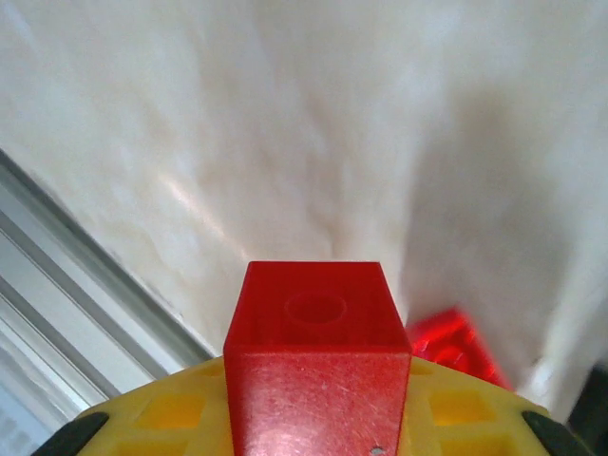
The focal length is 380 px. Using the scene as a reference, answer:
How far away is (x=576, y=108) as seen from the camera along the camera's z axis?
0.147m

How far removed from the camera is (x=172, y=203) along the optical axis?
0.180 metres

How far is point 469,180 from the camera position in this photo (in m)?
0.157

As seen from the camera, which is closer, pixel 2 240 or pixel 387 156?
pixel 387 156

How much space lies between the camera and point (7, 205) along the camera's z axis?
0.195 metres

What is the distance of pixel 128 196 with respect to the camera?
0.601 ft

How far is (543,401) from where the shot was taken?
0.165m

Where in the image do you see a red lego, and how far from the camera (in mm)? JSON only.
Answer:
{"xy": [315, 324], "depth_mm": 63}

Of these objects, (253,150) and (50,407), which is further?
(50,407)

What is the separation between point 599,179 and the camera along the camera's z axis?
5.88 inches

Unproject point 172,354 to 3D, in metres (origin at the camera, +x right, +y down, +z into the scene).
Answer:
(-0.068, 0.063, 0.191)

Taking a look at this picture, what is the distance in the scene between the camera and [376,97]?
0.159 m

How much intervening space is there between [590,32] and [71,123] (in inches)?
9.06

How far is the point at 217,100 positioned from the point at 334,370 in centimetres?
14.6

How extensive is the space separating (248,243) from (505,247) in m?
0.114

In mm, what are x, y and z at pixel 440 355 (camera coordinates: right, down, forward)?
(54, 49, 147)

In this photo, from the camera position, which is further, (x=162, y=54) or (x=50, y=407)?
(x=50, y=407)

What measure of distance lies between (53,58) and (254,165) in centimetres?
11.3
